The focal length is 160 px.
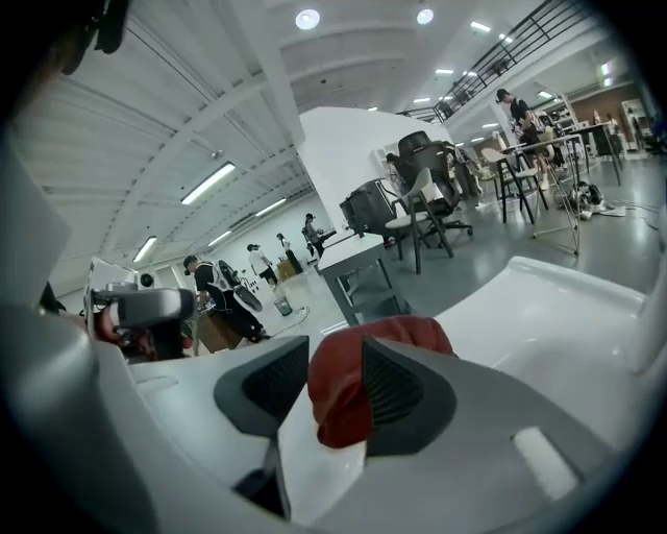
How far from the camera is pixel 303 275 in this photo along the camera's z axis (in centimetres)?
477.6

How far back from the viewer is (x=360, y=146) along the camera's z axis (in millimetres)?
3121

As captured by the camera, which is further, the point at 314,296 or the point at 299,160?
the point at 299,160

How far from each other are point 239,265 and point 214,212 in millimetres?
2076

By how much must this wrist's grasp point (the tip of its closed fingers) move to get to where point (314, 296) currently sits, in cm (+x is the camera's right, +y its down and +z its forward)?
(-31.2, 60.7, 263.8)

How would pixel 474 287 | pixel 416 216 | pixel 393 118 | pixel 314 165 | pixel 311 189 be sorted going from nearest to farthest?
pixel 474 287 → pixel 416 216 → pixel 314 165 → pixel 393 118 → pixel 311 189

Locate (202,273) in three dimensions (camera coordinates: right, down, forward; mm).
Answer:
(-1605, 176, 1624)

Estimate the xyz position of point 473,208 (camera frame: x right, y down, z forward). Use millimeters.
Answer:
(2381, -868, 2041)

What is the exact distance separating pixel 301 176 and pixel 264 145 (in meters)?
2.308

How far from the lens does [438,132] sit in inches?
125.18

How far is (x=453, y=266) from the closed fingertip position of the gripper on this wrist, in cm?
132.8

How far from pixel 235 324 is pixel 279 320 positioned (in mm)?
721

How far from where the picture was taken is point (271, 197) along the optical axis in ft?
15.248

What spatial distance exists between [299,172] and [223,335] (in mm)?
4445

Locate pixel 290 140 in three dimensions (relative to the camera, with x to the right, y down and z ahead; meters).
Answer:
(-0.830, -2.372, 2.628)

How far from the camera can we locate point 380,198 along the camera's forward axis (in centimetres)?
228.4

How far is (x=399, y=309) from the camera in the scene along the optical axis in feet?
3.111

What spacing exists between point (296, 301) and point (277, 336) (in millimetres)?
997

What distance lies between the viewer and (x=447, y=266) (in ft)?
3.556

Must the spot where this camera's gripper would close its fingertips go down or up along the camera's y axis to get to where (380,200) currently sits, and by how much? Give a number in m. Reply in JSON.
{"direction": "up", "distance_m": 0.964}

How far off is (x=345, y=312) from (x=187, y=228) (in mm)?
4861

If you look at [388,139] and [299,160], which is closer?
[388,139]

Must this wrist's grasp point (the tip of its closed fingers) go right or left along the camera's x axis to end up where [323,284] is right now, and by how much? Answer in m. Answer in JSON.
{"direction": "left", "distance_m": 0.166}

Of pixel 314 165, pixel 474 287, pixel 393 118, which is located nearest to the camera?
pixel 474 287

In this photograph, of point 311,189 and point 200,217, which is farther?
point 311,189

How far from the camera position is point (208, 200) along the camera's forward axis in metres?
3.018

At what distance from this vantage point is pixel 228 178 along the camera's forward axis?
277.8cm
